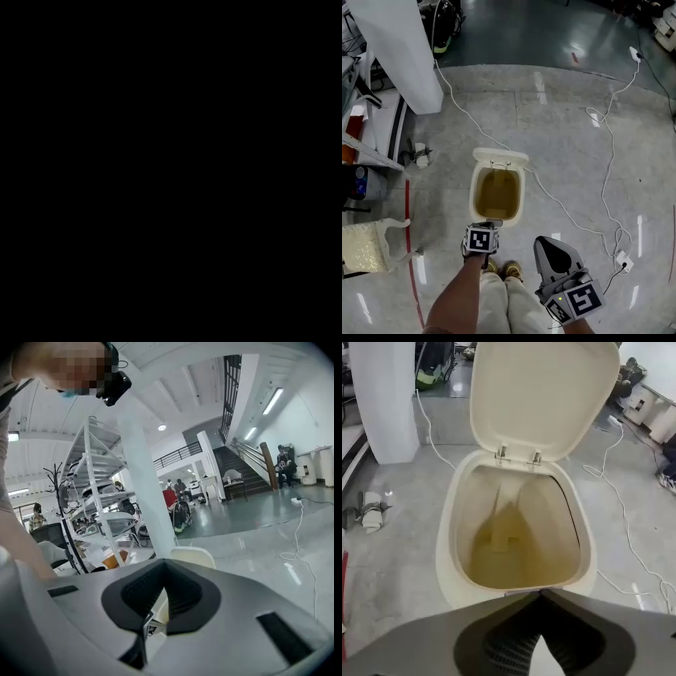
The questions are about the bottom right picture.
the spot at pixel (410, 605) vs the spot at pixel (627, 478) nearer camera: spot at pixel (410, 605)
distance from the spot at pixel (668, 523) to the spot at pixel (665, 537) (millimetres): 250
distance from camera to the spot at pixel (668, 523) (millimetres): 870
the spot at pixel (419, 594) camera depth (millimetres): 431
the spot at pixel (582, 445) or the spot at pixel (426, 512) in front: spot at pixel (426, 512)
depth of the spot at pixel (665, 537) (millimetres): 760
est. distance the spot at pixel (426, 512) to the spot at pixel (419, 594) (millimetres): 321
